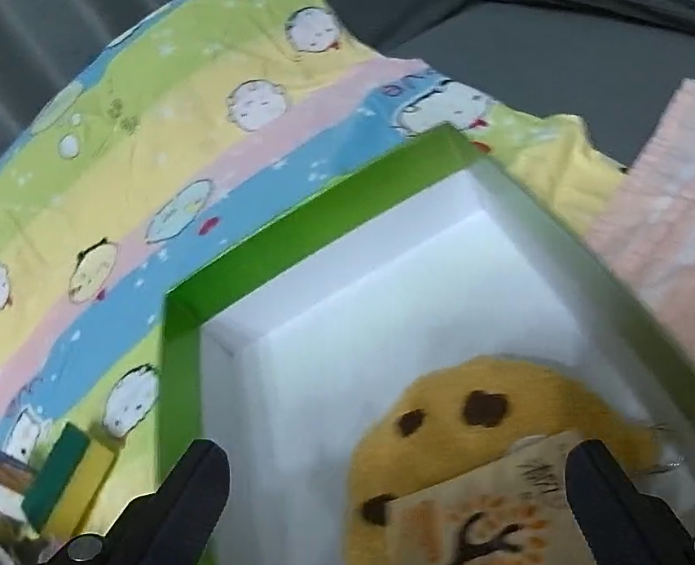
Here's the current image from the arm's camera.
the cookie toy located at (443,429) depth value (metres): 0.198
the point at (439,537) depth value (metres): 0.149
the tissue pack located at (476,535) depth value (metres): 0.142
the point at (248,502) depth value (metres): 0.245
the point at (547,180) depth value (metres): 0.313
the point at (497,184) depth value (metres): 0.243
